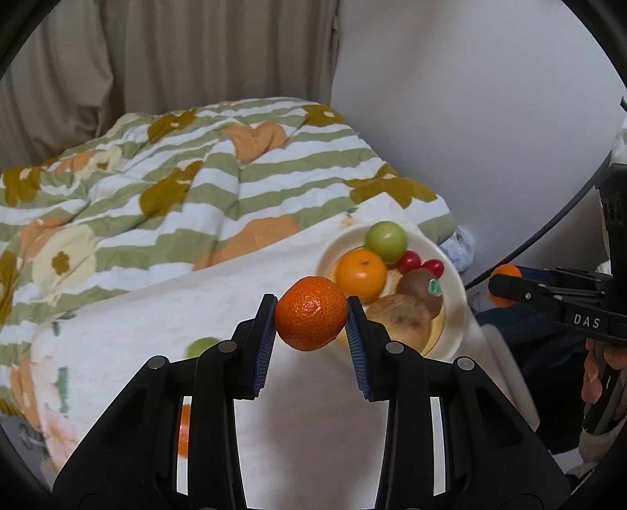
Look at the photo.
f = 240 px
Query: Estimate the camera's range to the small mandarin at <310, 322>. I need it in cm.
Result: Depth: 9.4 cm.
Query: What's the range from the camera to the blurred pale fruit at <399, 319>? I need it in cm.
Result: 19.8 cm, roughly.
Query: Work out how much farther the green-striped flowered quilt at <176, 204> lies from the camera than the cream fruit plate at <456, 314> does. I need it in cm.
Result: Something like 25.8 cm.
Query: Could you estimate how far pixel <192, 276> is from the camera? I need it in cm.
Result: 28.1 cm or so.
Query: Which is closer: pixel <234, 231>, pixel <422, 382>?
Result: That would be pixel <422, 382>.
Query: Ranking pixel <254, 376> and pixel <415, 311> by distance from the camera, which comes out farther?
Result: Pixel <415, 311> is the more distant one.
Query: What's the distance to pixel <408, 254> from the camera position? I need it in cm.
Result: Looks like 28.8 cm.
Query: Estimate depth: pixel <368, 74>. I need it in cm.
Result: Roughly 84.8 cm.
